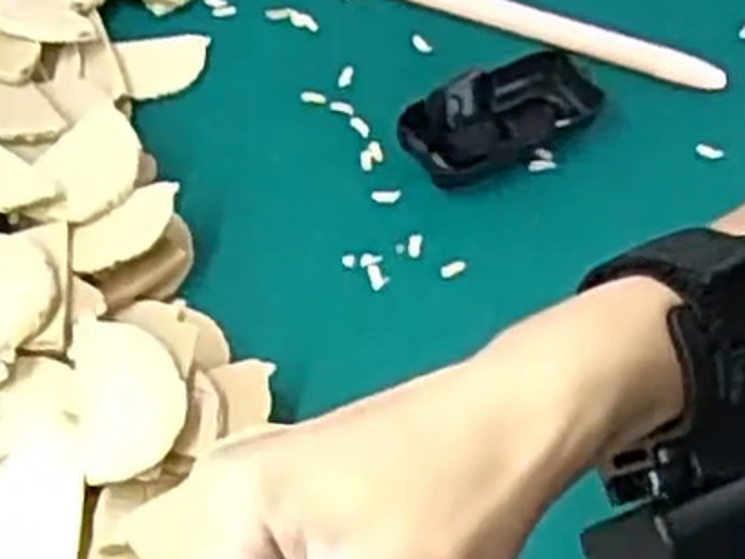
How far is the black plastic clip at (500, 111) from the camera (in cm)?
65.9
